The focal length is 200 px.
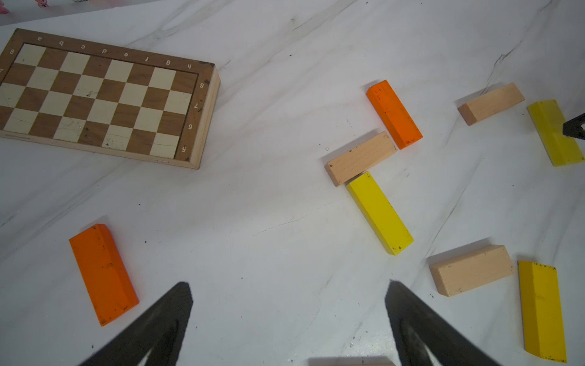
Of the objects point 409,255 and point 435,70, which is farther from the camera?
point 435,70

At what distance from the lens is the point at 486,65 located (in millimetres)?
316

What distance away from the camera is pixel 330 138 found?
10.62 inches

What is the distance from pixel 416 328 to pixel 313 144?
212mm

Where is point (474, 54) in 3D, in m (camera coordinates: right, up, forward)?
(0.288, 0.180, 0.319)

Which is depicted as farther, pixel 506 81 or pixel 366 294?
pixel 506 81

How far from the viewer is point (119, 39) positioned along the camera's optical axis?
286mm

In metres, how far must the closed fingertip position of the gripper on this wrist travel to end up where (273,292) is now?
0.143

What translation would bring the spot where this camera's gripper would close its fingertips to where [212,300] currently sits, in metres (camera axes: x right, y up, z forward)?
(-0.082, -0.070, 0.121)

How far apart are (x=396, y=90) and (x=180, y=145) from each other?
0.294m

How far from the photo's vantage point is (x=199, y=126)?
23.1 cm

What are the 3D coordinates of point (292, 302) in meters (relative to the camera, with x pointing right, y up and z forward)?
(0.003, -0.125, 0.221)

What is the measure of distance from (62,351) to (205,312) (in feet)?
0.440

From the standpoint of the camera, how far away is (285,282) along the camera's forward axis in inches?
8.85

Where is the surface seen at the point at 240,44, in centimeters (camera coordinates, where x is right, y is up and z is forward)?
(-7.1, 18.1, 29.7)

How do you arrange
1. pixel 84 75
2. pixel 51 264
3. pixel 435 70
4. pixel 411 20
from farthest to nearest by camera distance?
pixel 411 20 > pixel 435 70 > pixel 84 75 > pixel 51 264

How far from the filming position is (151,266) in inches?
8.66

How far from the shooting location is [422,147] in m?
0.274

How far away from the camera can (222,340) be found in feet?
0.683

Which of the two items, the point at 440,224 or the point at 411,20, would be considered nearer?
the point at 440,224

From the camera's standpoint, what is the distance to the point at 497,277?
0.747 ft

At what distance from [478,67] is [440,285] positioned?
1.009 ft

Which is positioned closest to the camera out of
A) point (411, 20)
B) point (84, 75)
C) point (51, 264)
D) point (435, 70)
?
point (51, 264)

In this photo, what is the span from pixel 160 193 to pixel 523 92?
52.3 cm

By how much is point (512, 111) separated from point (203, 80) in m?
0.429

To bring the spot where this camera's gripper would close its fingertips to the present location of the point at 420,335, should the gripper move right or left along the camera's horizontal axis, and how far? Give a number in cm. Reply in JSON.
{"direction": "right", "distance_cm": 4.6}

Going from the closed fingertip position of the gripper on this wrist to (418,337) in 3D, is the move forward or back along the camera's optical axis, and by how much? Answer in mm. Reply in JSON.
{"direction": "back", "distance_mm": 21}
